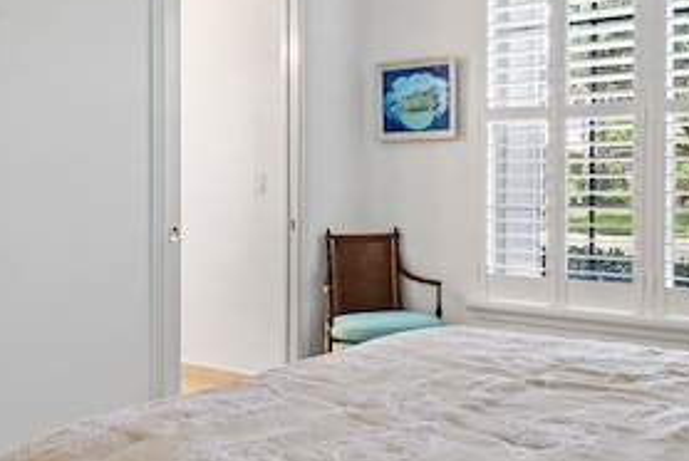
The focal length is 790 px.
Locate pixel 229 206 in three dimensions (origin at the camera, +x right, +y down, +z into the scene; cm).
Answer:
(-64, -15, 470)

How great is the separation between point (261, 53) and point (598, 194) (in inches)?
80.8

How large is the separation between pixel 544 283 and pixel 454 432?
7.69 feet

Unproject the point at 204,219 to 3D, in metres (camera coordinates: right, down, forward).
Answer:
(-0.80, -0.08, 4.85)

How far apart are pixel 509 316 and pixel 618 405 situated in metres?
2.20

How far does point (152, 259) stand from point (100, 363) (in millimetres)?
440

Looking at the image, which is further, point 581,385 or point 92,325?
point 92,325

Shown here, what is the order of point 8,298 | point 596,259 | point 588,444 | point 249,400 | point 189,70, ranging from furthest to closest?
point 189,70 → point 596,259 → point 8,298 → point 249,400 → point 588,444

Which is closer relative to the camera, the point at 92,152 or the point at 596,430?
the point at 596,430

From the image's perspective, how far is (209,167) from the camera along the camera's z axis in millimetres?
4818

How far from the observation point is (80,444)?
59.0 inches

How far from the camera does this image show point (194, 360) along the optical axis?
5005mm

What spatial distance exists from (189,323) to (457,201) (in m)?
1.95

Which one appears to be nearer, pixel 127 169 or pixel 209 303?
pixel 127 169

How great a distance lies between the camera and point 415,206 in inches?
164

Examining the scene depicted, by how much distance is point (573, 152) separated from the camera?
3576 millimetres

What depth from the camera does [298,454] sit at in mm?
1398

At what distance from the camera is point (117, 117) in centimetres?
323

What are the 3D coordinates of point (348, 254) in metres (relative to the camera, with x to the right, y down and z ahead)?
(0.04, 0.11, 4.11)

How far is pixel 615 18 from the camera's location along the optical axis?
339 centimetres

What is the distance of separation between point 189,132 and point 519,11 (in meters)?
2.17

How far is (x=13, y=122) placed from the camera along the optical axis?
9.58ft

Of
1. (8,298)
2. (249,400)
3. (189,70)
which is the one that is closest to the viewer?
(249,400)
